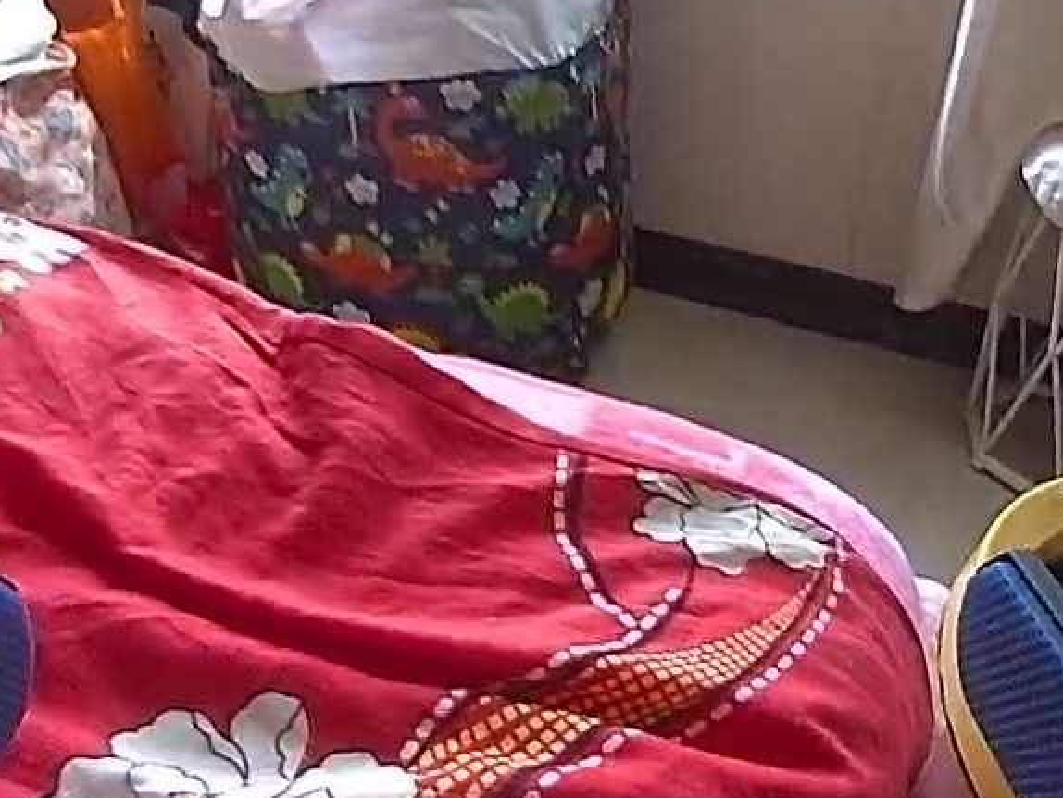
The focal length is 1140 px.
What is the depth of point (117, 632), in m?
0.317
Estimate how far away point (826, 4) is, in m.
1.446
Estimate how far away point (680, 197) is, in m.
1.627
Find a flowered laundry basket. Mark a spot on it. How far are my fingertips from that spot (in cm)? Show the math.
Where the fingertips would meet: at (478, 570), depth ~ 13.1 cm
Flowered laundry basket: at (465, 217), depth ~ 127.3 cm
Ahead = object depth - fingertip depth = 127.3 - 13.1 = 114.2 cm
Right of the fingertips ~ -1.6 cm
Down from the fingertips ~ -9.6 cm
Total distance = sqrt(ahead**2 + right**2 + down**2) = sqrt(114.2**2 + (-1.6)**2 + (-9.6)**2) = 114.6 cm
